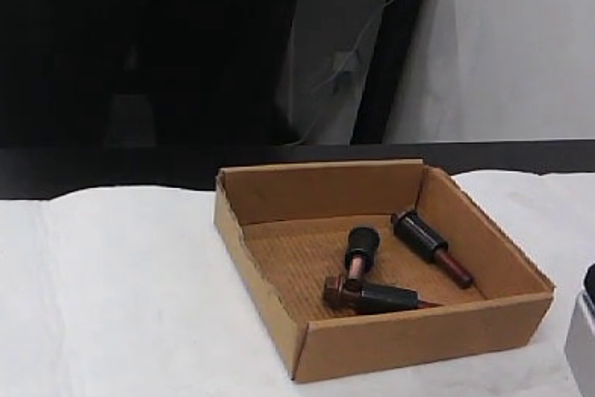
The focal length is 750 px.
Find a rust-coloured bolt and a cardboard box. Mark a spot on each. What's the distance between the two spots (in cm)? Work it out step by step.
Rust-coloured bolt: pixel (420, 237), depth ≈ 49.4 cm
Cardboard box: pixel (285, 220), depth ≈ 50.2 cm
Difference in the image plane ≈ 9.0 cm
Depth difference = 50.2 − 49.4 = 0.8 cm
Total distance = √(difference in the image plane² + depth difference²) = √(9.0² + 0.8²) = 9.0 cm
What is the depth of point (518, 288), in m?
0.448
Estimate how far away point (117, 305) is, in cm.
40.6
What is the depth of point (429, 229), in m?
0.498
